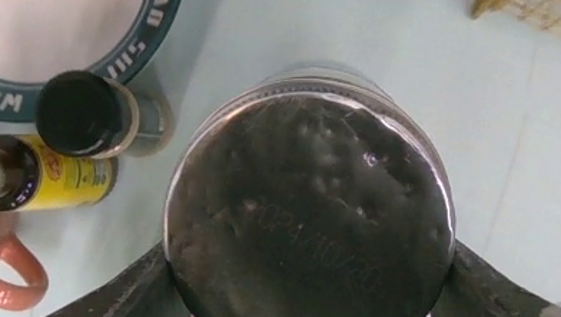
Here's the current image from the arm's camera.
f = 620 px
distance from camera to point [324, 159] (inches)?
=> It's about 4.6 inches away.
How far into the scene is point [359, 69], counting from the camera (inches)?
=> Roughly 15.0 inches.
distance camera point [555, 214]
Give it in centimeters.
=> Looks like 37.1 centimeters.
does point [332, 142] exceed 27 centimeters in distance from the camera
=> no
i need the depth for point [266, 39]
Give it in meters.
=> Point [266, 39] sits about 0.388 meters away.
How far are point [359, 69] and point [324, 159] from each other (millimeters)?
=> Roughly 275 millimeters.
